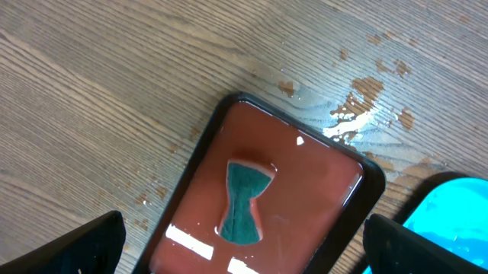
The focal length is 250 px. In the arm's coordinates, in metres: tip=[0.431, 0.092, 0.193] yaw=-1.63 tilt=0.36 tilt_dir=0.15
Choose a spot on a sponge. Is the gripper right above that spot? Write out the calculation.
Sponge: at (249, 175)
Where the gripper would land: (257, 150)
Gap right in the image ≈ -0.006 m
Gap up in the image ≈ -0.022 m
Image right, in the arm's axes = (cos(yaw), sin(yaw)) = (cos(-1.63), sin(-1.63)) = (-0.059, -0.998)
Image up, in the arm's axes = (-sin(yaw), cos(yaw)) = (0.998, -0.059)
Move = gap right × image right + gap up × image up = -0.006 × (-0.059, -0.998) + (-0.022) × (0.998, -0.059) = (-0.022, 0.007) m
Goal = tip + move = (0.431, 0.092) + (-0.022, 0.007) = (0.409, 0.099) m
Length of the move = √((-0.022)² + 0.007²) = 0.023 m
Lined up (within 0.02 m)? 0.023 ≥ 0.02, so no
